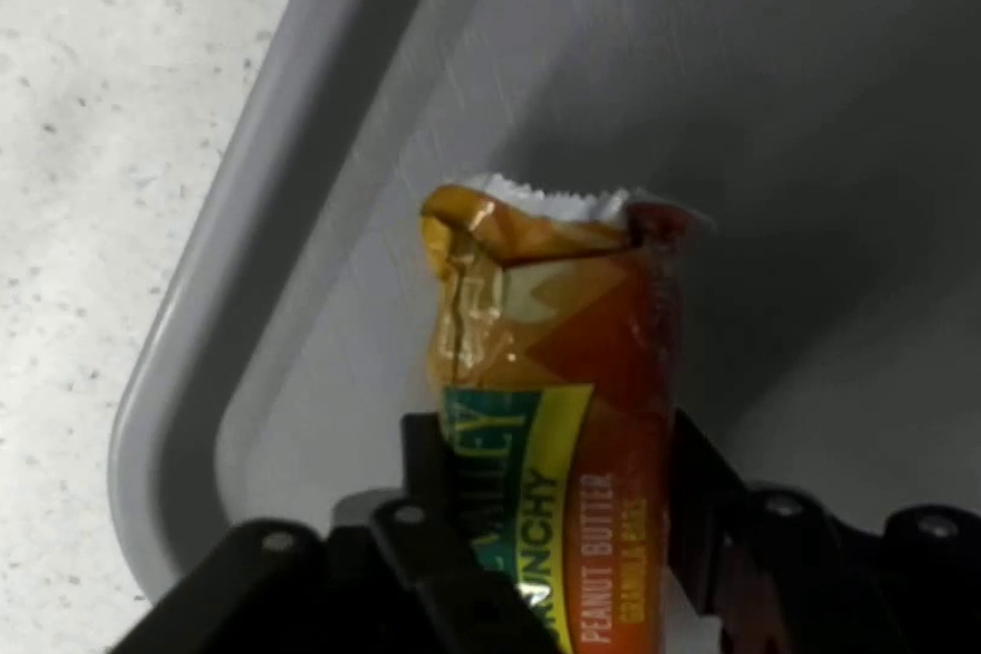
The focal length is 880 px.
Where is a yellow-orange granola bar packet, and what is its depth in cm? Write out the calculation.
Location: (558, 323)
Endpoints: (439, 417), (669, 432)
Apparent size = sqrt((669 - 439)**2 + (432 - 417)**2) = 230 px
Real size ~ 3.8 cm
Distance from the camera = focal length * real size / apparent size = 880 * 3.8 / 230 = 14.5 cm
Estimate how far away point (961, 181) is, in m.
0.17
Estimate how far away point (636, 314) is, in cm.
14.1
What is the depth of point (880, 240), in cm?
17.8
